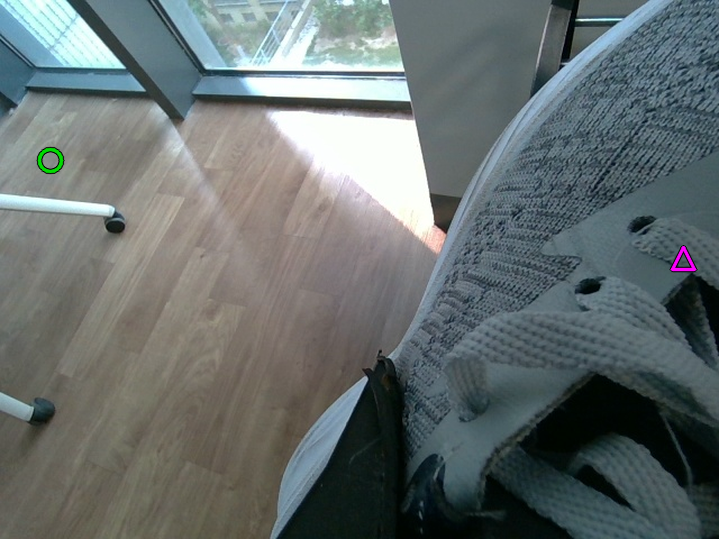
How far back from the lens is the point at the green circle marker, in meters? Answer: 1.388
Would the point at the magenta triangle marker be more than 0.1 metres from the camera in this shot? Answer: Nope
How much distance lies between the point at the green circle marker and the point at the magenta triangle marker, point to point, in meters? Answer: 1.704
